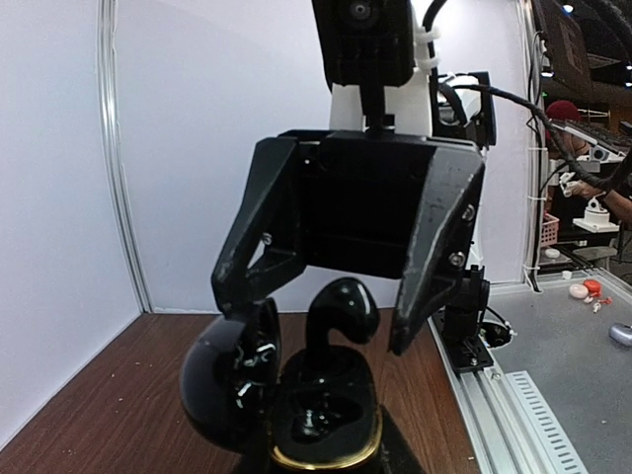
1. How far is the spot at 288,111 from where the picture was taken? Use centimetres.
67.3
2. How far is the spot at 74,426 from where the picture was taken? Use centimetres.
38.0
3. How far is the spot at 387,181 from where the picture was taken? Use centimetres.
13.8
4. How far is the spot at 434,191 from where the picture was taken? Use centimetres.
10.6
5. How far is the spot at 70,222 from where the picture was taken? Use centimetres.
58.3
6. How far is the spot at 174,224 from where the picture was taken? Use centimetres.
76.9
